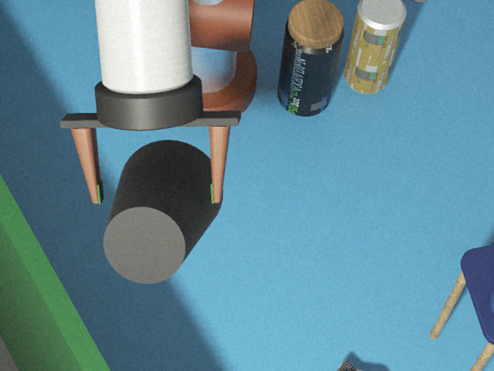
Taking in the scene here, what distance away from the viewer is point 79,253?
1240mm

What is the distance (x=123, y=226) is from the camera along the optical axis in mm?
816

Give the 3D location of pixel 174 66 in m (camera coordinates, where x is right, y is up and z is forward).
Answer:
(-0.051, 0.083, 0.808)

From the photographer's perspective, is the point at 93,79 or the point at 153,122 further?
the point at 93,79

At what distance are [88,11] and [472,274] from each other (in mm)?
606

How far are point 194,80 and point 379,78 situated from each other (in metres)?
0.526

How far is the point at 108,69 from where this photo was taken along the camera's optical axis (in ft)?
2.665

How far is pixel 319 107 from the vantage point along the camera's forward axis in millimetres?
1320

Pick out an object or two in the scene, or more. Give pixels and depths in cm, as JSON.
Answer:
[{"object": "jar", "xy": [309, 57], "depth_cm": 122.5}, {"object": "cup", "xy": [159, 210], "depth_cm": 80.9}]

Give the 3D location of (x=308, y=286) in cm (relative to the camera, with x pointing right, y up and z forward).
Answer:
(6.6, -10.8, 123.5)

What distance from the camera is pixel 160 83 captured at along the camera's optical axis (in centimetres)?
80.6

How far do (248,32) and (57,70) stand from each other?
280 mm

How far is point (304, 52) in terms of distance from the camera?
122.1 centimetres

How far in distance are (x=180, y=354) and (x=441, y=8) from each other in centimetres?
54.7

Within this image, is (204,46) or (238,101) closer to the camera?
(204,46)

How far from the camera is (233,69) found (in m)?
1.297

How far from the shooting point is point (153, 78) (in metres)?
0.803

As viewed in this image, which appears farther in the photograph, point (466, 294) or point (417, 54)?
point (417, 54)
